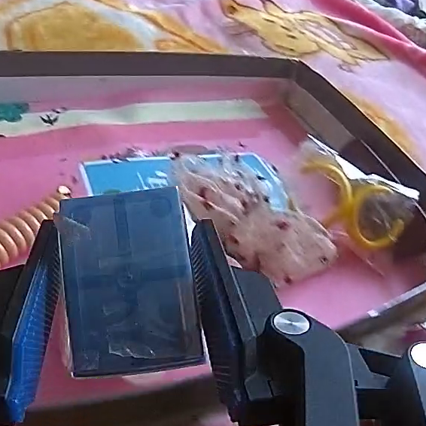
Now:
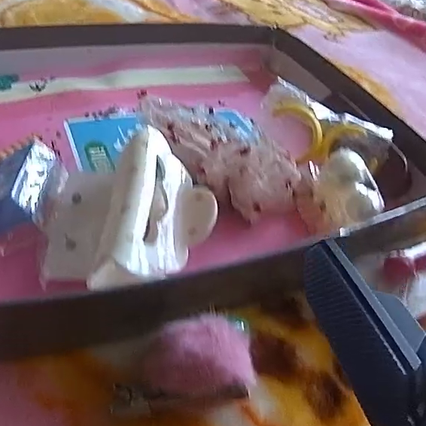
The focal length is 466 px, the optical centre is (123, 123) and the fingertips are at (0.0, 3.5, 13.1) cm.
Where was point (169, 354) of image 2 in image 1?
out of view
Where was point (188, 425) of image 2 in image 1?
out of view
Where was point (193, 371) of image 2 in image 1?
out of view
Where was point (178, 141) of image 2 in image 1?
[210, 206]
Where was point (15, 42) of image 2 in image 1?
[25, 68]
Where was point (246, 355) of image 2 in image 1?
out of view
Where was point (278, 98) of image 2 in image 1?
[309, 156]
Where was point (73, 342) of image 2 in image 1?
[99, 425]
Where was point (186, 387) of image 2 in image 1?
out of view
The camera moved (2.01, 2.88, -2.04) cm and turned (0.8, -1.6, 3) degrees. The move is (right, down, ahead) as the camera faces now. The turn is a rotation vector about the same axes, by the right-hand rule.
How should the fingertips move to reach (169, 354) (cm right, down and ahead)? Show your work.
In image 1: out of view, so can't triangulate
Estimated depth ≈ 13.5 cm
Right of the camera ≈ 1.4 cm
Down from the camera ≈ 7.4 cm
Offset = (right, down, depth) − fingertips = (1.4, 7.4, 13.5) − (0.0, 3.5, 13.1) = (1.4, 3.9, 0.4) cm
Between the fingers? no
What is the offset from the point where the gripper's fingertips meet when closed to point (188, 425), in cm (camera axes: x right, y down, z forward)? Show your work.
In image 1: out of view, so can't triangulate
Estimated depth ≈ 13.9 cm
Right of the camera ≈ 2.3 cm
Down from the camera ≈ 10.8 cm
Offset = (right, down, depth) − fingertips = (2.3, 10.8, 13.9) − (0.0, 3.5, 13.1) = (2.3, 7.3, 0.8) cm
Between the fingers? no
